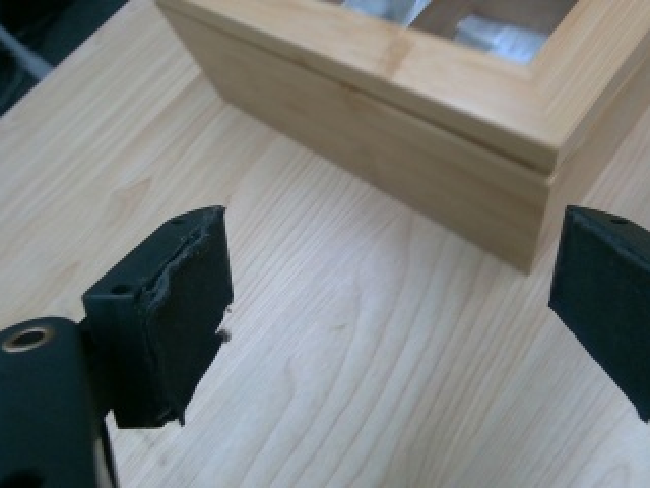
Estimate depth: the spot at x=531, y=206.
=> 14.5 cm
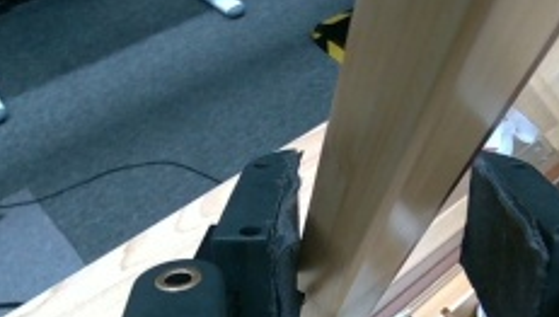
Estimate depth: the spot at x=98, y=56.
=> 168.7 cm
